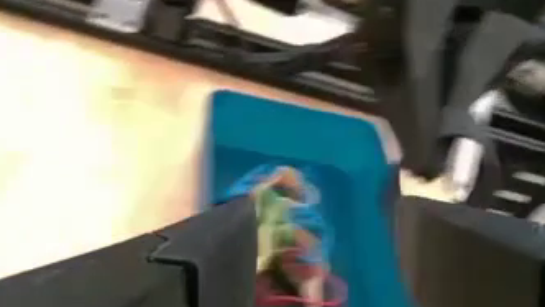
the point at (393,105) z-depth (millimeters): 224
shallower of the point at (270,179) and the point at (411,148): point at (411,148)
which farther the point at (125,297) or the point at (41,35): point at (41,35)
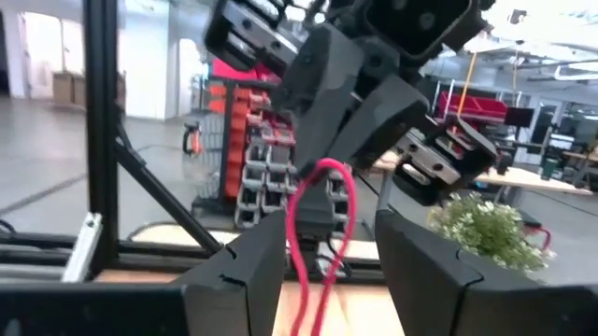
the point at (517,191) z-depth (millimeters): 2535
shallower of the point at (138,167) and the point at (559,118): point at (138,167)
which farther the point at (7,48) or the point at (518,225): point at (7,48)
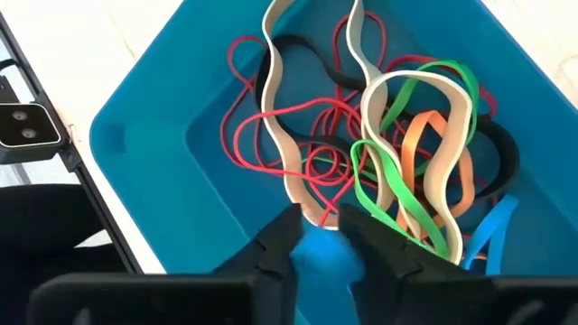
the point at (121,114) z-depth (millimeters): 171
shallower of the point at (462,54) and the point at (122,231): point at (462,54)
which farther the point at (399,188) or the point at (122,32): point at (122,32)
